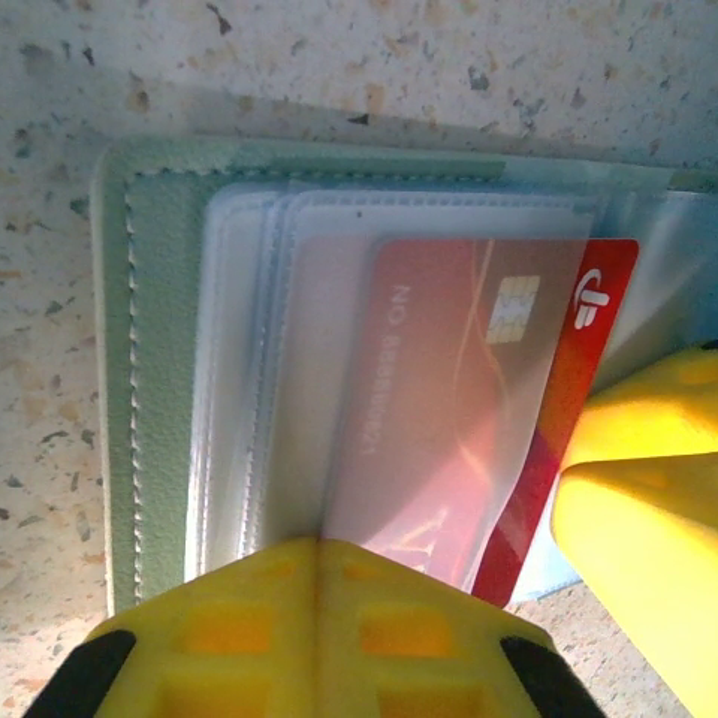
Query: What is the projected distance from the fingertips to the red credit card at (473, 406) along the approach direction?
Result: roughly 1.4 centimeters
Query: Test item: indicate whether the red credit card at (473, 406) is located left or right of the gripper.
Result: right
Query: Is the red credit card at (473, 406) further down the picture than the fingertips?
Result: no
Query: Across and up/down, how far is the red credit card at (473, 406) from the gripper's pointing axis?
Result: right 2.5 centimeters and up 2.3 centimeters
